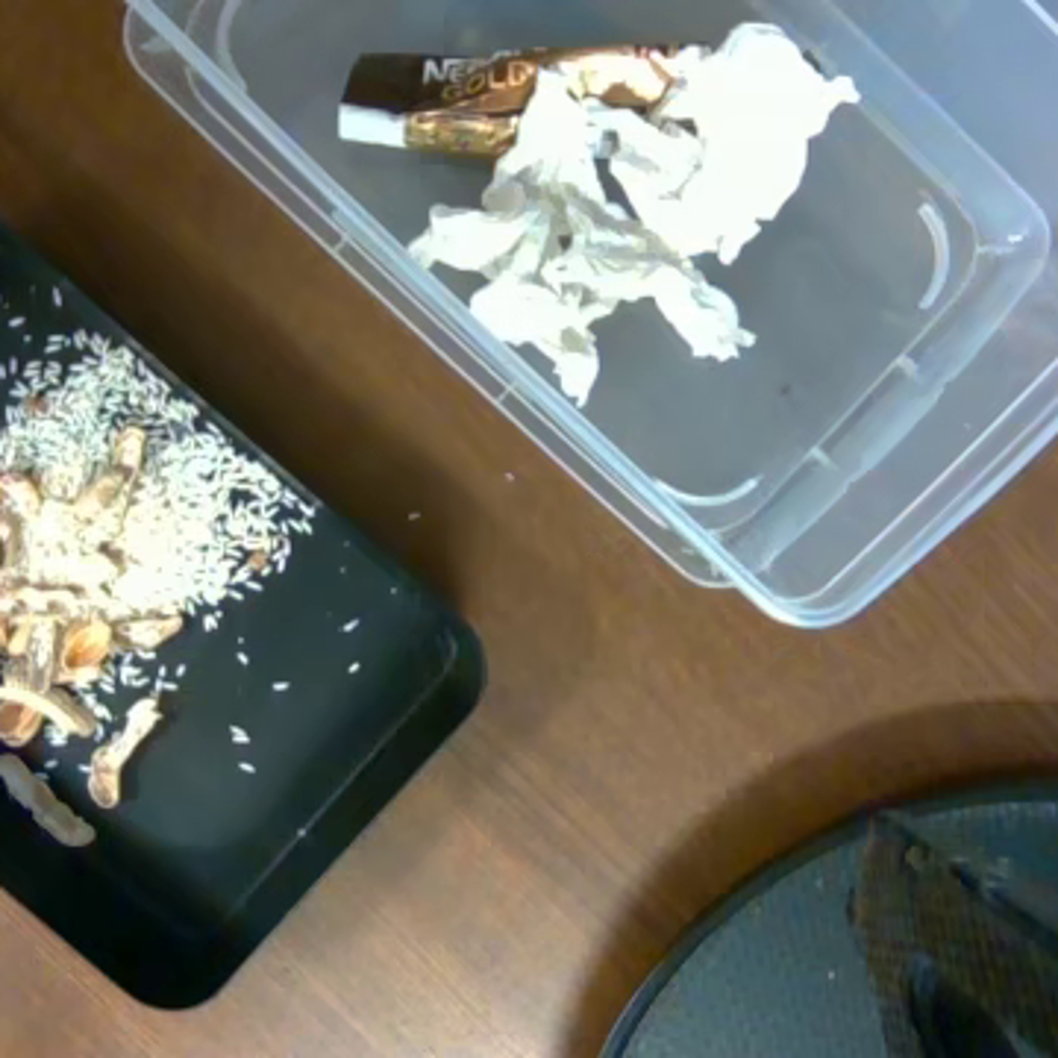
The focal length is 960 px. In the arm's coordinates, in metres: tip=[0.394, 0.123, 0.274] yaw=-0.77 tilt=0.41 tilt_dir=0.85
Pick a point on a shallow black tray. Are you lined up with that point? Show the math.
Shallow black tray: at (224, 839)
Spot straight below the gripper: (413, 592)
Offset right in the picture ≈ -0.074 m
Offset up in the picture ≈ -0.101 m
Picture right, in the arm's axes = (cos(yaw), sin(yaw)) = (cos(-0.77), sin(-0.77)) = (0.718, -0.696)
Picture up, in the arm's axes = (-sin(yaw), cos(yaw)) = (0.696, 0.718)
Move = offset right × picture right + offset up × picture up = -0.074 × (0.718, -0.696) + (-0.101) × (0.696, 0.718) = (-0.123, -0.021) m
New position = tip + move = (0.394, 0.123) + (-0.123, -0.021) = (0.271, 0.102) m
Length of the move = √((-0.123)² + (-0.021)²) = 0.125 m
Lined up (within 0.02 m)? 0.125 ≥ 0.02, so no
